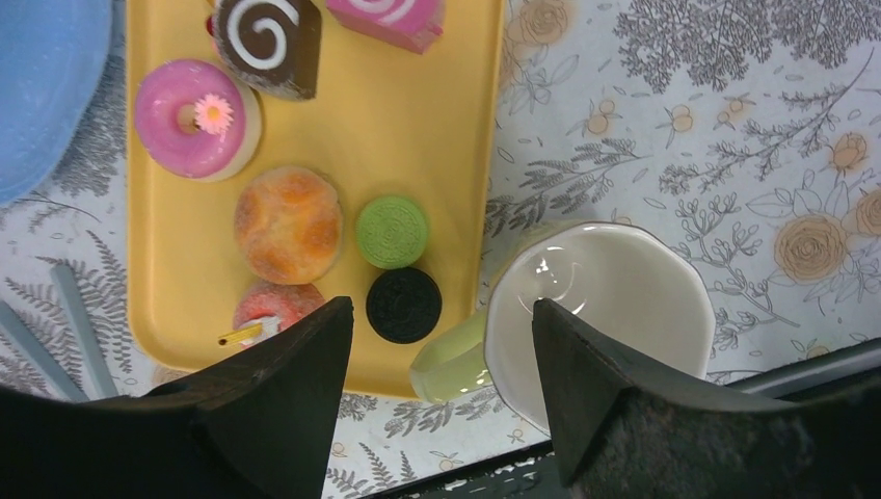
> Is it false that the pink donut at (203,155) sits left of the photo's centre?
no
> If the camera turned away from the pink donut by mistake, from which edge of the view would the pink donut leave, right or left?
left
